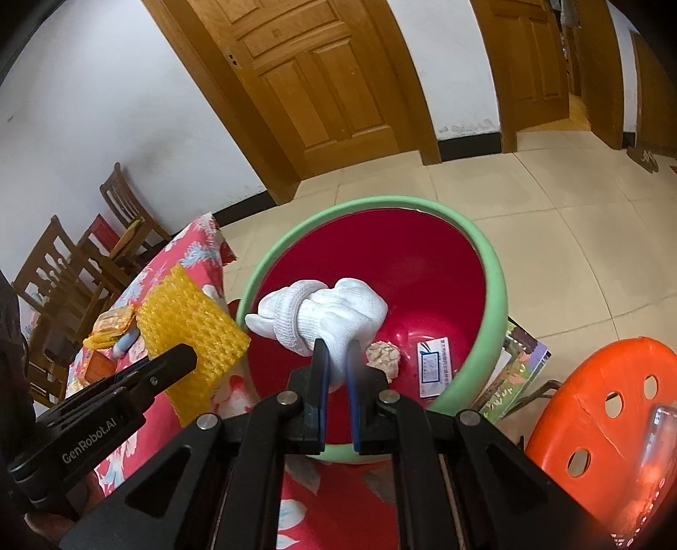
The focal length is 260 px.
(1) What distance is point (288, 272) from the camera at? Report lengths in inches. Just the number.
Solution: 11.7
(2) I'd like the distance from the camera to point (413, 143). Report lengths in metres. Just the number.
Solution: 1.290
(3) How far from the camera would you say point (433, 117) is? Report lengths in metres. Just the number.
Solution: 0.981
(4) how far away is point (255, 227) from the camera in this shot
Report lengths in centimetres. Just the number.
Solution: 149.9
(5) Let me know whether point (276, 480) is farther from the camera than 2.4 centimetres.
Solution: yes
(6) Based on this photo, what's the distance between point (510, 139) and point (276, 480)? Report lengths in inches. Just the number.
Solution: 58.1
